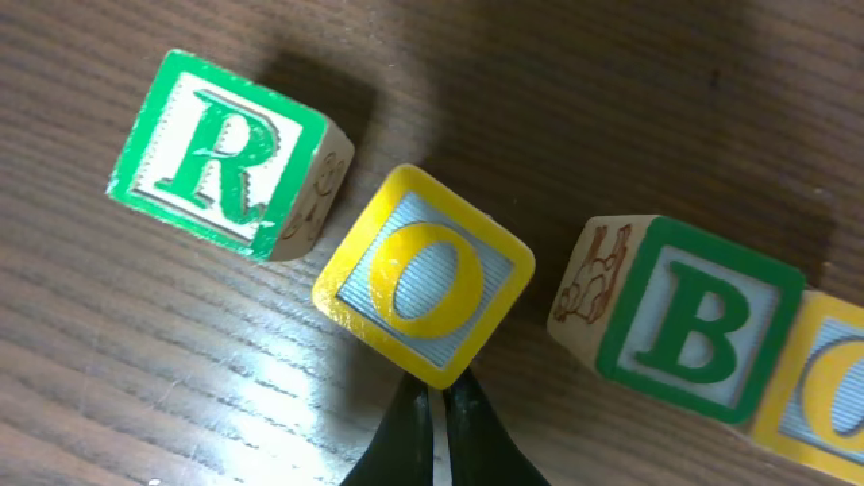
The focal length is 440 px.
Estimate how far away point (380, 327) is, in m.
0.08
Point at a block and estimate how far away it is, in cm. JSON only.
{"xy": [232, 164], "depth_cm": 7.4}
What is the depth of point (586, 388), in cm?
10.7
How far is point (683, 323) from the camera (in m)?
0.08
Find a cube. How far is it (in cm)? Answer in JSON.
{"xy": [672, 312], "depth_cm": 7.6}
